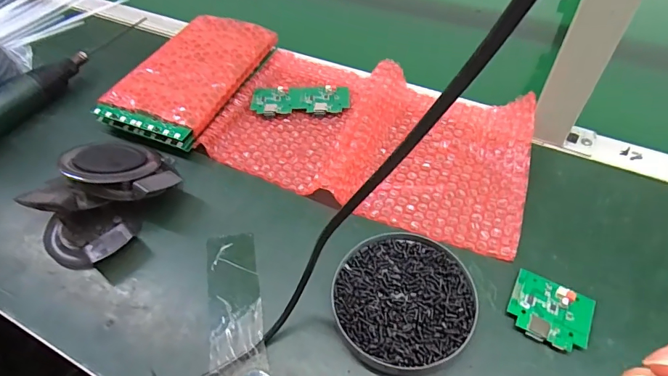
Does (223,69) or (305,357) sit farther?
(223,69)

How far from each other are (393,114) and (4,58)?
0.497 m

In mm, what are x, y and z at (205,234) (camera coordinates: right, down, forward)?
(-124, 45, 405)

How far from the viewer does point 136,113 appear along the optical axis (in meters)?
0.469

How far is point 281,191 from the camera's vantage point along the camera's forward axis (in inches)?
16.97

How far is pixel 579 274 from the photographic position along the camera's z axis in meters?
0.365

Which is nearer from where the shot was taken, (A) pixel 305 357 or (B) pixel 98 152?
(A) pixel 305 357

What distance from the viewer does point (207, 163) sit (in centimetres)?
46.8

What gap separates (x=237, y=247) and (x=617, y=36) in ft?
1.240

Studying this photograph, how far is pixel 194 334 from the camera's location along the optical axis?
13.48 inches

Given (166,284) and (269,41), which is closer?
(166,284)

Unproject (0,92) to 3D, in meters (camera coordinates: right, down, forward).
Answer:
(-0.390, -0.112, 0.492)

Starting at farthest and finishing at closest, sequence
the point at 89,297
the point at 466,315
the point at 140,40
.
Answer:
the point at 140,40, the point at 89,297, the point at 466,315

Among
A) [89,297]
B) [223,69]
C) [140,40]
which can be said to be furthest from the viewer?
[140,40]

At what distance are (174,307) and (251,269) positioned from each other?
0.232ft

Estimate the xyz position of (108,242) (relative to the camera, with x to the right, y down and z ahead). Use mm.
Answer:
(-203, 49, 378)

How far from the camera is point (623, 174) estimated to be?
1.414 ft

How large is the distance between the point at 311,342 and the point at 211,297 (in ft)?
0.312

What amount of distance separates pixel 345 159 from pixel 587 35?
239 millimetres

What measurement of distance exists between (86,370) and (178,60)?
0.353 metres

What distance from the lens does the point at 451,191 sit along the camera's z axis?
0.420 m

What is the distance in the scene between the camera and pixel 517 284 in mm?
353

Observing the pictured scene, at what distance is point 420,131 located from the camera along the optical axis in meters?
0.171
